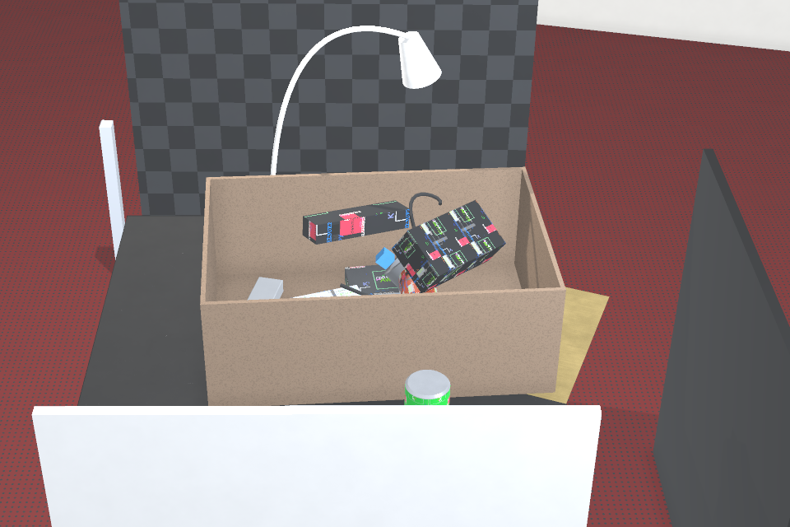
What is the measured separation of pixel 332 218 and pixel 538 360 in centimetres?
44.5

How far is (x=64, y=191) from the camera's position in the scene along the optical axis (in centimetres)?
416.4

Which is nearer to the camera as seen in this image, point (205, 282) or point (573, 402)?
point (205, 282)

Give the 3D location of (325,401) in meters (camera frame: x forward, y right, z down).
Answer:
(2.325, -0.119, 0.237)

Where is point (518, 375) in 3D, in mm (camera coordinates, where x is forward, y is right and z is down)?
(2332, 212, 194)

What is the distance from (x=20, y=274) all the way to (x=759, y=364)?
2216 millimetres

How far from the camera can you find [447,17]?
2.81 m

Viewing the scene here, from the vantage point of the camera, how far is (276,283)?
8.406 ft

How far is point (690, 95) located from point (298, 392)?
9.325 feet

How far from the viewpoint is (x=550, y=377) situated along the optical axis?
2.34m

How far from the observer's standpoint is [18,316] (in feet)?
11.93

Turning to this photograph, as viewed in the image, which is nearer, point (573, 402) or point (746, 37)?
point (573, 402)

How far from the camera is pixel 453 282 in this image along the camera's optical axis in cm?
262.3

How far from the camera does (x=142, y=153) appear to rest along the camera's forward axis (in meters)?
2.98

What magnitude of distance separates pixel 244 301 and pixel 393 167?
89.3cm

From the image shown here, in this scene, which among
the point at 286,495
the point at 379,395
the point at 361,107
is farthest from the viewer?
the point at 361,107

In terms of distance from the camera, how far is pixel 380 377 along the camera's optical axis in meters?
2.31

